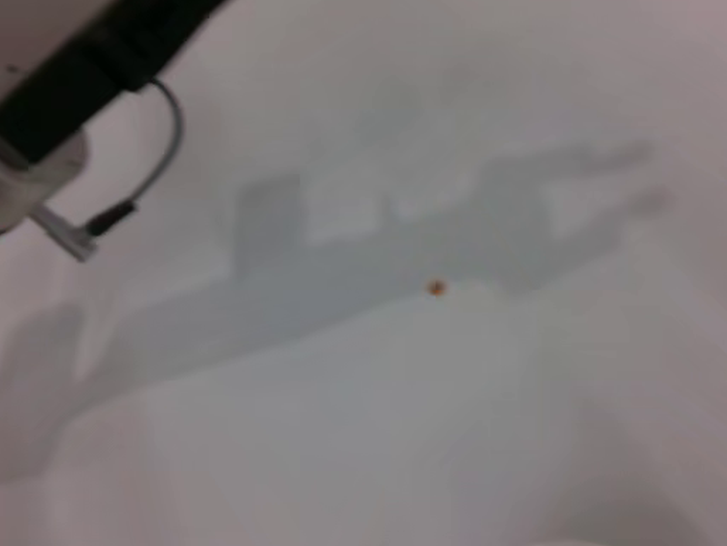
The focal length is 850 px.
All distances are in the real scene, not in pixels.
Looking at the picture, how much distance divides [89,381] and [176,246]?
3.75 inches

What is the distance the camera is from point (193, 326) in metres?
0.50

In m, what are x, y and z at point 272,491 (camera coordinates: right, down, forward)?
(-0.044, 0.106, 0.421)

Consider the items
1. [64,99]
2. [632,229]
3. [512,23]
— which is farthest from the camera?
[512,23]

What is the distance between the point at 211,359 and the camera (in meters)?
0.48

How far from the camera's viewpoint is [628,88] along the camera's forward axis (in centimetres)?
46.0

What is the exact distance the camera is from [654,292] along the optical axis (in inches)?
15.43

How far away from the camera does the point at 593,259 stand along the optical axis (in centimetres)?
41.4

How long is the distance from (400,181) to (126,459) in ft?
0.70

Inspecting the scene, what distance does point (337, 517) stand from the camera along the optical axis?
1.322ft

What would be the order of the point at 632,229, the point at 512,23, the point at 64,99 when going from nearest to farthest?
the point at 64,99
the point at 632,229
the point at 512,23

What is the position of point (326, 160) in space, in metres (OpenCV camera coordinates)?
(-0.023, -0.069, 0.528)

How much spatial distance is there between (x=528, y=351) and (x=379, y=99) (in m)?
0.21

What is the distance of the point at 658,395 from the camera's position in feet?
1.20

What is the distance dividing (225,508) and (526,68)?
296 millimetres

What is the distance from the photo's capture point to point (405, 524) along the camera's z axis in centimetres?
38.8

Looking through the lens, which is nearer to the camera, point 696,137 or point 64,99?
point 64,99

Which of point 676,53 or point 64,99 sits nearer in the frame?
point 64,99

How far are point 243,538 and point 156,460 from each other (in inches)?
2.80

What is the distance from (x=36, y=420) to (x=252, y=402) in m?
0.14

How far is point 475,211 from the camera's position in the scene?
45.9 cm

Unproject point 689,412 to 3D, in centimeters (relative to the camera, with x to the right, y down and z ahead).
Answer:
(13.7, 5.9, 35.7)

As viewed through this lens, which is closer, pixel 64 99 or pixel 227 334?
pixel 64 99
